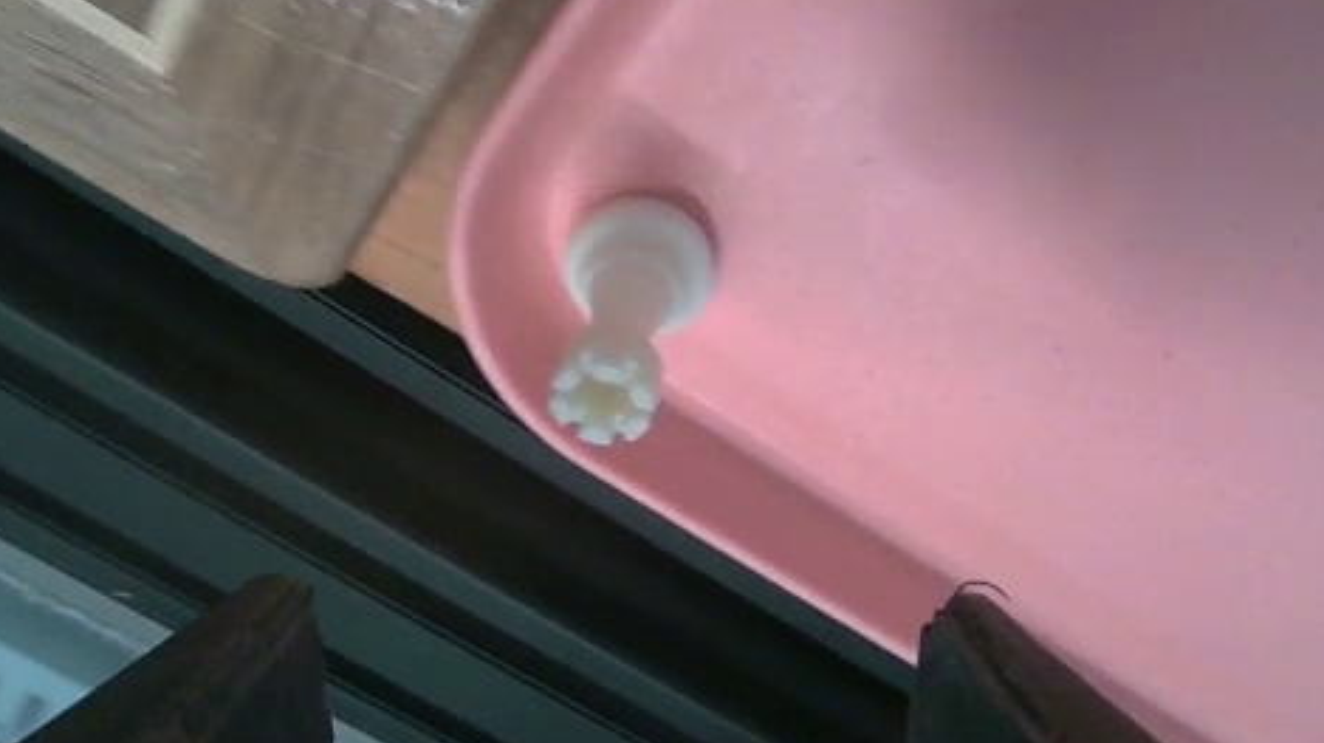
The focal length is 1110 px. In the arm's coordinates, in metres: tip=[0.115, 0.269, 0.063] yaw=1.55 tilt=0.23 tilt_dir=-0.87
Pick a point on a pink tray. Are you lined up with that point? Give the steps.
Pink tray: at (1057, 9)
Where the gripper would land: (699, 323)
Error right in the picture ~ 0.033 m
Error up in the picture ~ 0.041 m
Picture right, in the arm's axes = (cos(yaw), sin(yaw)) = (cos(1.55), sin(1.55)) = (0.021, 1.000)
Picture up, in the arm's axes = (-sin(yaw), cos(yaw)) = (-1.000, 0.021)
Move = error right * picture right + error up * picture up = 0.033 * (0.021, 1.000) + 0.041 * (-1.000, 0.021) = (-0.040, 0.034) m
New position = tip + move = (0.115, 0.269) + (-0.040, 0.034) = (0.075, 0.303) m
Distance to move = sqrt((-0.040)**2 + 0.034**2) = 0.052 m
Lined up (within 0.02 m)? 0.052 >= 0.02, so no
